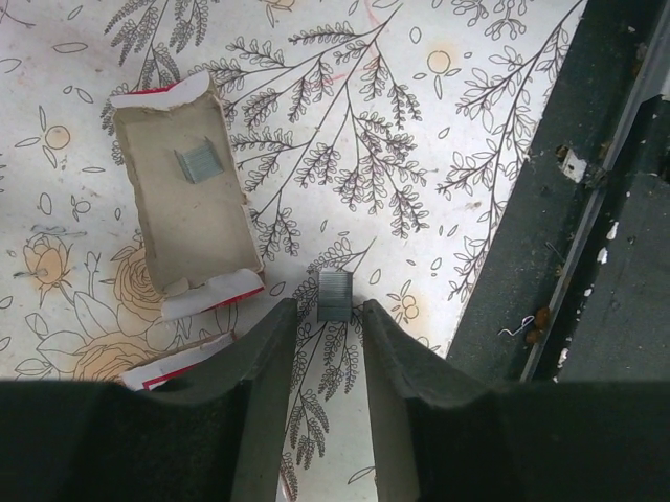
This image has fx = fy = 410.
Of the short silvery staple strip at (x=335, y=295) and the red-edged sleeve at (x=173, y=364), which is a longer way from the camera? The short silvery staple strip
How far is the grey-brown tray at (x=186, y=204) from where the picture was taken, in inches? 6.0 in
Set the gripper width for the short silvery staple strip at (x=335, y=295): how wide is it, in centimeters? 1.3 cm
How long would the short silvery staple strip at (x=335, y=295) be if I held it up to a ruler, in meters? 0.019 m
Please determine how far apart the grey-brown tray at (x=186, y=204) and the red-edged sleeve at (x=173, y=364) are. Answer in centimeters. 5.8 cm
